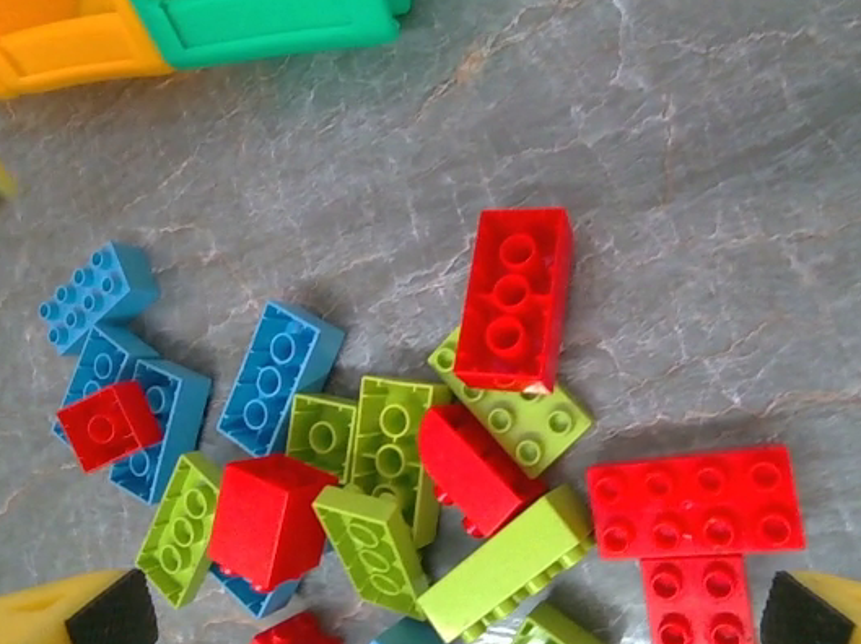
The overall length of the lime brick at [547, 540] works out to 6.8 centimeters.
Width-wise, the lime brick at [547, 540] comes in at 2.4 centimeters.
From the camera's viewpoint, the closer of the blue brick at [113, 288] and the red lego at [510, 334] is the red lego.
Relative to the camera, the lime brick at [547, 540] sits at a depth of 21.2 centimeters.
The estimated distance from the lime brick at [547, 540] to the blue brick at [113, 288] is 24.8 centimeters.
